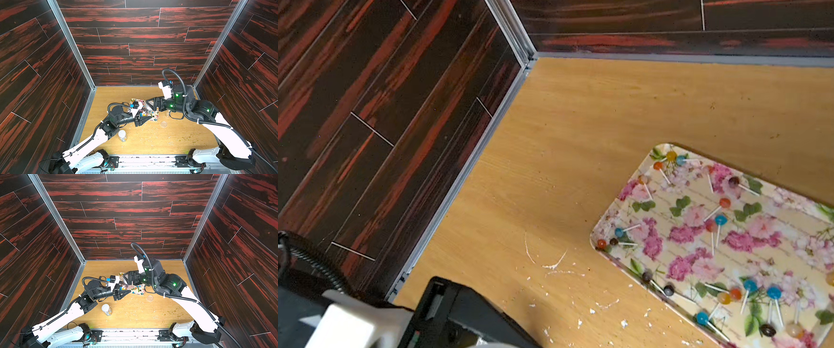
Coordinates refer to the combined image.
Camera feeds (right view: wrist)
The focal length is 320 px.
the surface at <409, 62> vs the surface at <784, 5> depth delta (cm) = 12.5
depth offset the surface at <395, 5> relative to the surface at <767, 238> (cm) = 15.3
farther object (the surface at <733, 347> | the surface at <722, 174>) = surface at <722, 174>
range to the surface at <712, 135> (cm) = 57.1
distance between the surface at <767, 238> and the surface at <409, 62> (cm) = 69.6
